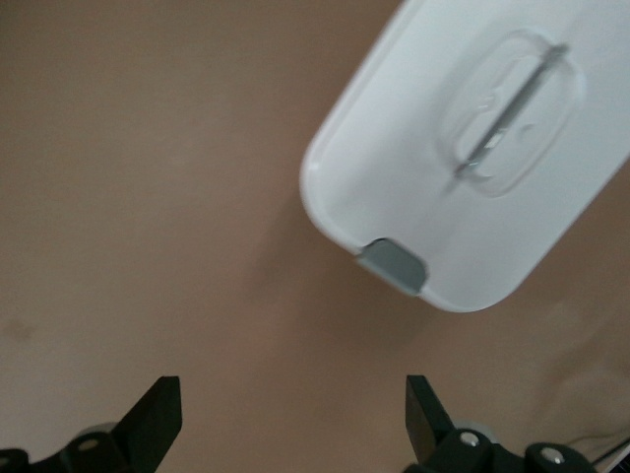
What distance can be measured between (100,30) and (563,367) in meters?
0.77

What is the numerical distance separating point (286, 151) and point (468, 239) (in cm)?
22.5

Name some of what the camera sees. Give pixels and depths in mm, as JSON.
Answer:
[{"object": "grey clip", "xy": [394, 264], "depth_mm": 313}, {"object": "box", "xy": [423, 186], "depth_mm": 311}]

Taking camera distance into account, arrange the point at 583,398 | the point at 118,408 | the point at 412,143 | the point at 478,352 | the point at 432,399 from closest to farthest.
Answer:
the point at 432,399, the point at 412,143, the point at 118,408, the point at 478,352, the point at 583,398

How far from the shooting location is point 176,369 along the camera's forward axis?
1.645 ft

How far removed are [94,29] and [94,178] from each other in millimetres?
152

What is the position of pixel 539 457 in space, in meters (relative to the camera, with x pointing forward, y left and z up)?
(0.095, -0.056, -0.054)

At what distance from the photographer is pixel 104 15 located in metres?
0.38

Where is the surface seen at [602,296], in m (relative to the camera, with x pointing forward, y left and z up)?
(0.571, -0.431, -0.084)

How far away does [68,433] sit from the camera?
0.51 m

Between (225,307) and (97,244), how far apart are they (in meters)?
0.17

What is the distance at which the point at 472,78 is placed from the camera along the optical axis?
301 mm

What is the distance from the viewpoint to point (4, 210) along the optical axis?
420 millimetres

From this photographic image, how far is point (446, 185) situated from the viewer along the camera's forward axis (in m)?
0.32

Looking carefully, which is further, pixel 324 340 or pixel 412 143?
pixel 324 340

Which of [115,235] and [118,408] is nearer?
[115,235]

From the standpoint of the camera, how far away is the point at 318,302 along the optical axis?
504 millimetres

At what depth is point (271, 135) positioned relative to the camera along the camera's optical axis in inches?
17.16
